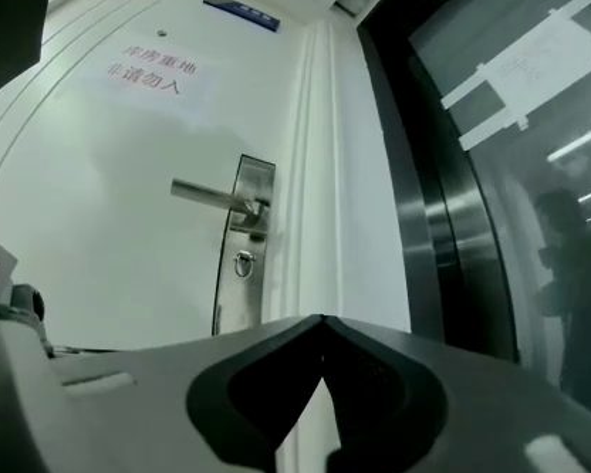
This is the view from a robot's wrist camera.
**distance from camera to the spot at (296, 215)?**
36.9 centimetres

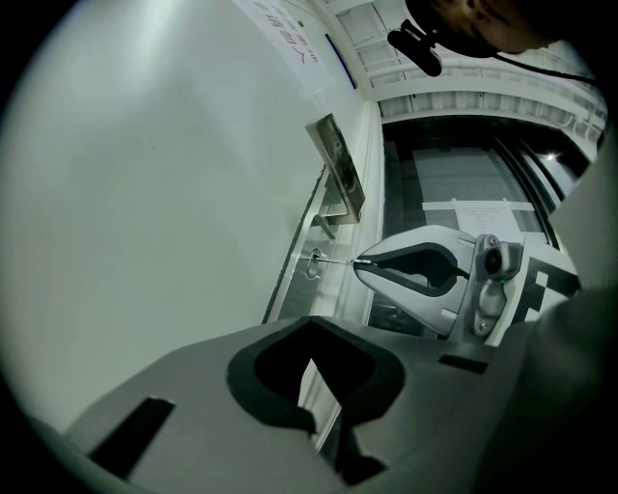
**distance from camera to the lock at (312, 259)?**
17.7 centimetres

